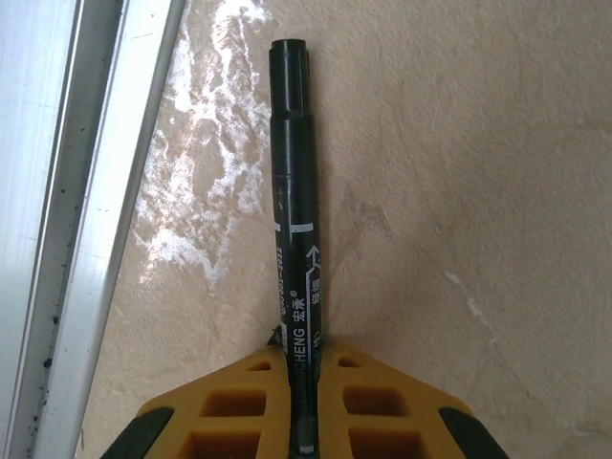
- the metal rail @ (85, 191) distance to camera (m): 0.09
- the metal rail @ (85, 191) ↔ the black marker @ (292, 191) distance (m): 0.05
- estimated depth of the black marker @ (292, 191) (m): 0.07
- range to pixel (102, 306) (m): 0.10
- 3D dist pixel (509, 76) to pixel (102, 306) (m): 0.11
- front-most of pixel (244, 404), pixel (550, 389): pixel (244, 404)
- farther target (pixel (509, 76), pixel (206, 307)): pixel (206, 307)
